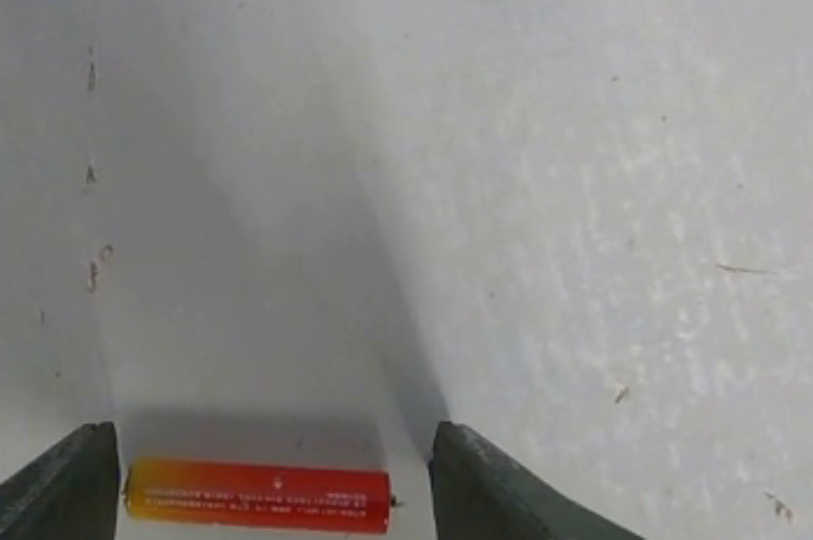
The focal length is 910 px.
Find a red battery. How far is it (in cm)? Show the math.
Position in the image: (329, 501)
Endpoints: (126, 489), (389, 504)
Span in pixels = √((389 - 126)² + (504 - 489)²) = 263 px
Physical span ≈ 4.4 cm
Distance = focal length · physical span / span in pixels = 910 · 4.4 / 263 = 15.2 cm
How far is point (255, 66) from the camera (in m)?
0.14
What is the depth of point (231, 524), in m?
0.15
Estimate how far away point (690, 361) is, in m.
0.14
